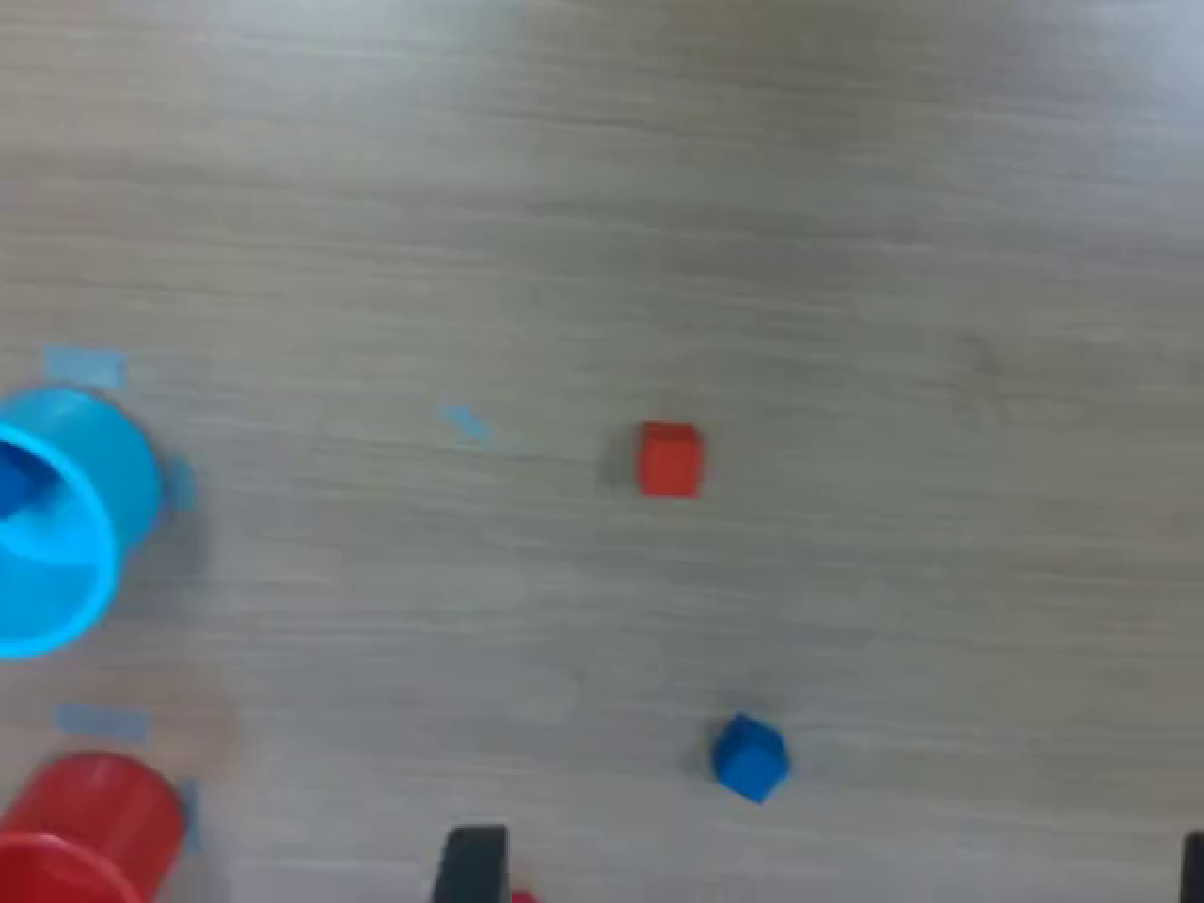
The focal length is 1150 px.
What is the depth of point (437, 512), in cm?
51.2
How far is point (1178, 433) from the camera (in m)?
0.50
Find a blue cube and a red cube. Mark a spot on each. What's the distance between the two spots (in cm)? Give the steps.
Blue cube: pixel (749, 760), depth ≈ 53.1 cm
Red cube: pixel (670, 461), depth ≈ 47.7 cm
Gap in the image plane ≈ 14.4 cm
Depth gap = 53.1 − 47.7 = 5.4 cm
Distance = √(gap in the image plane² + depth gap²) = √(14.4² + 5.4²) = 15.4 cm
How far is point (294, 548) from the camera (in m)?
0.52
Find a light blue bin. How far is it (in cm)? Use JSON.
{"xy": [66, 518], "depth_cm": 50.4}
